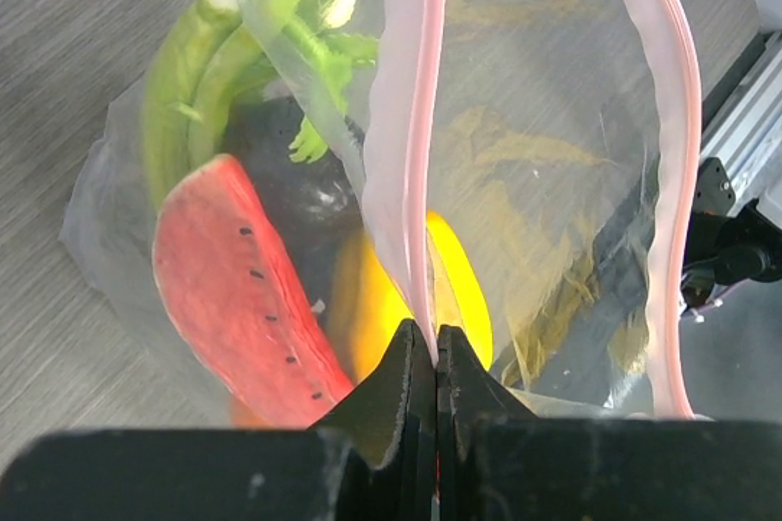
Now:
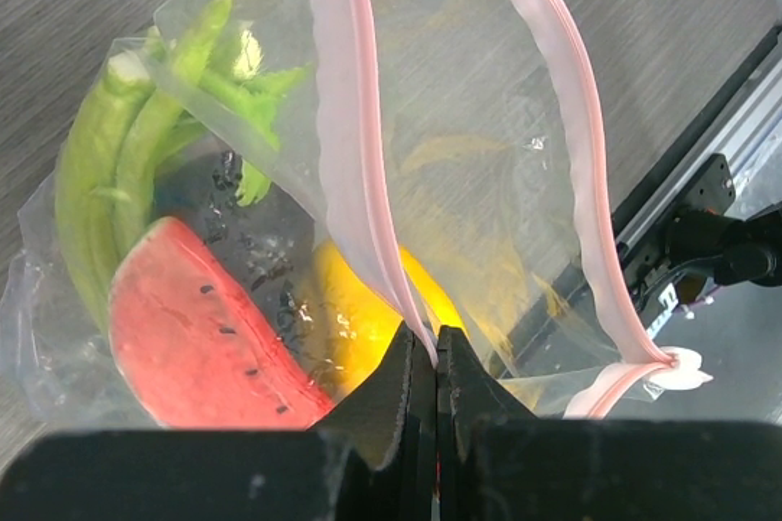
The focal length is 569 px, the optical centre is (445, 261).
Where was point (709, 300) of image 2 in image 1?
[718, 303]
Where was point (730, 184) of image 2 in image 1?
[728, 186]
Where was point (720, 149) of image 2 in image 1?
[715, 153]
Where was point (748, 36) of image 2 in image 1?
[732, 44]
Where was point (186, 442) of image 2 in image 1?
on the gripper
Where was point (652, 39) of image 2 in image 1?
[634, 51]
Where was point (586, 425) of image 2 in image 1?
on the gripper
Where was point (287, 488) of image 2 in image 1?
on the gripper
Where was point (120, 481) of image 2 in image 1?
on the gripper
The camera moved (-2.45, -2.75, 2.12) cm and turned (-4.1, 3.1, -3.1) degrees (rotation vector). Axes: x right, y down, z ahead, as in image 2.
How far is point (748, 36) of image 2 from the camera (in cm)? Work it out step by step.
In image 1: (732, 44)
Lens distortion: small
Without the rotation = (732, 44) rotated by (4.1, -3.1, 3.1) degrees = (714, 18)
Parallax in x = 714 − 748 = -34 px
Pixels from centre = 714 − 445 = 269 px
Depth = (focal length × move right − pixels from centre × move ahead) ÷ parallax = (569 × (-2.45) − 269 × 2.12) ÷ (-34) = (-1394.05 − 570.28) ÷ (-34) = -1964.33 ÷ (-34) = 57.8 cm
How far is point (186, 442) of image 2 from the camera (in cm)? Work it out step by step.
In image 1: it moves with the camera, so can't triangulate
Depth by eye ≈ 3.4 cm
